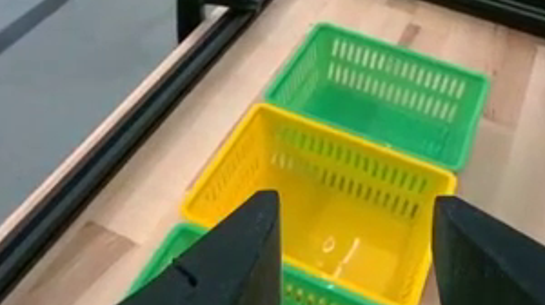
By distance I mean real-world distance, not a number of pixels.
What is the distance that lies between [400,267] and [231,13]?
0.984 feet

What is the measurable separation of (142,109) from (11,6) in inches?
69.36

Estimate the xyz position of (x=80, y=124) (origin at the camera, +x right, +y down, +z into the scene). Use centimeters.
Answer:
(-52.1, -8.0, 164.3)

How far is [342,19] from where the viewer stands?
0.60m

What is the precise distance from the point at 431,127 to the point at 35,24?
5.720 ft

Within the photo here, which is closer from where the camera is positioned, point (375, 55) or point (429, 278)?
point (429, 278)

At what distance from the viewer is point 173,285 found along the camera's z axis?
0.07 m

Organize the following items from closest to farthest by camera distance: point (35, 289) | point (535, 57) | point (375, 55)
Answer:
point (35, 289)
point (375, 55)
point (535, 57)

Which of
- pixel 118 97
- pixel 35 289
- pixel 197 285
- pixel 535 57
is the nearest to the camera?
pixel 197 285

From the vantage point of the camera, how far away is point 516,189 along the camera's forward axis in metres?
0.46

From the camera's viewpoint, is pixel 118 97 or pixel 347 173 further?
pixel 118 97

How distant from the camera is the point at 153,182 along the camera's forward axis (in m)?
0.45

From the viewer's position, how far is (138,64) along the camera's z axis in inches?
71.21

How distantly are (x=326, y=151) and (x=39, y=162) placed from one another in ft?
4.23

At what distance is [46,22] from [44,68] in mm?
235

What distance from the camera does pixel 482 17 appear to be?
607 mm

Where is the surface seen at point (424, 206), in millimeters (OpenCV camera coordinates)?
(108, 38, 413)

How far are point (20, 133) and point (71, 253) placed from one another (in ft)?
4.35

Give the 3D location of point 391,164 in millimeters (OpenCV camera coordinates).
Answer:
(83, 8, 406)

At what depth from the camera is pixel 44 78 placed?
1762 millimetres

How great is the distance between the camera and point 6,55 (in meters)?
1.83

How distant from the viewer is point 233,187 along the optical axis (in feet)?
1.36

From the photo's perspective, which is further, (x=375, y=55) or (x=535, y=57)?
(x=535, y=57)
